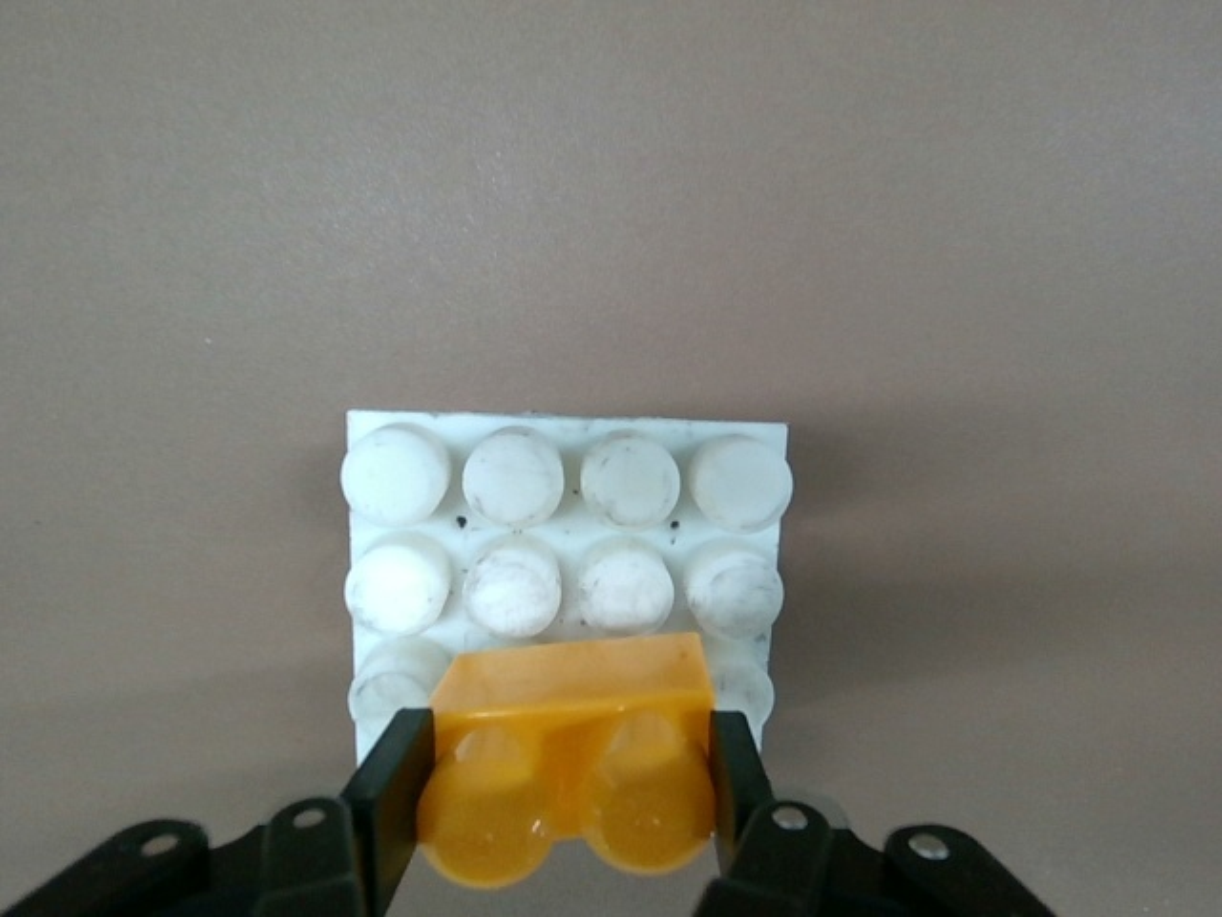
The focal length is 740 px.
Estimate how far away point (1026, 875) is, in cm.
26.6
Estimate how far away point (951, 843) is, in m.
0.104
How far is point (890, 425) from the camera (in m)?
0.229
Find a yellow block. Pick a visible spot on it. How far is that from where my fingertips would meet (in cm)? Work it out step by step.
Where the fingertips would meet: pixel (570, 746), depth ≈ 16.4 cm
Yellow block: pixel (566, 740), depth ≈ 15.2 cm
Forward = object depth − fingertip depth = 15.2 − 16.4 = -1.2 cm
Right of the fingertips ≈ 0.0 cm
Down from the fingertips ≈ -0.6 cm
Distance = √(forward² + right² + down²) = √((-1.2)² + 0.0² + (-0.6)²) = 1.3 cm
